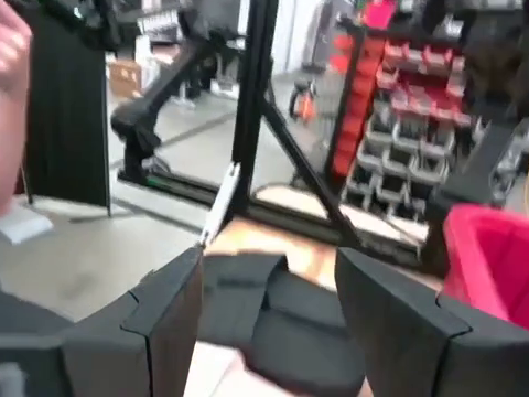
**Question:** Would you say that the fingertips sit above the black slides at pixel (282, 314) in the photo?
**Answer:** Yes

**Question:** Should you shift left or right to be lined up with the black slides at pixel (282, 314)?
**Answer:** Right

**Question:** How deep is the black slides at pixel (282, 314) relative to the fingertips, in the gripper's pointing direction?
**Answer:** 27.0 cm

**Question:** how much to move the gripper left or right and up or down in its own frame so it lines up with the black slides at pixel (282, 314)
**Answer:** 4.9 cm right and 22.9 cm down

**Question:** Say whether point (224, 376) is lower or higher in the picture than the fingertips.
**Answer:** Lower

